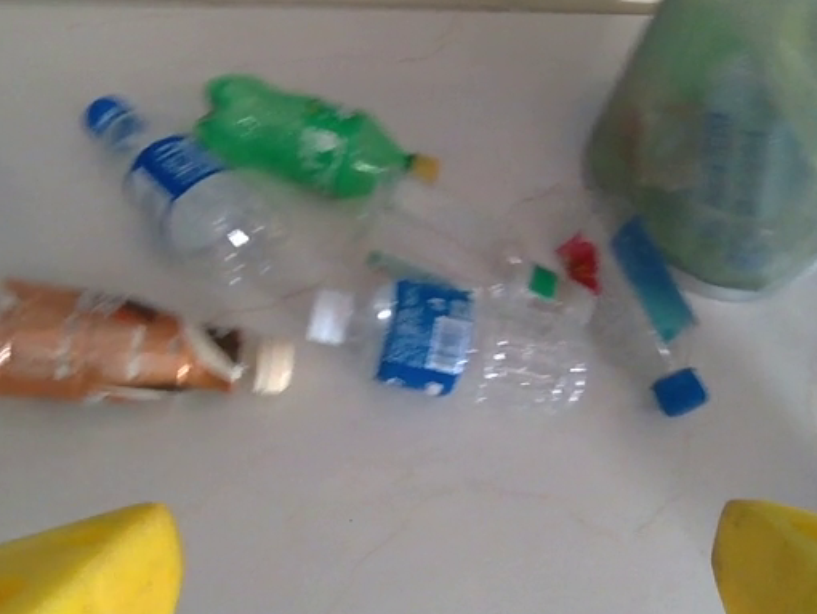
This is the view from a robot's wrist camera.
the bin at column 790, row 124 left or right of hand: right
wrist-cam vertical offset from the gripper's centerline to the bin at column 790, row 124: 0.9cm up
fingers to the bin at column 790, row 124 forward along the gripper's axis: 29.3cm
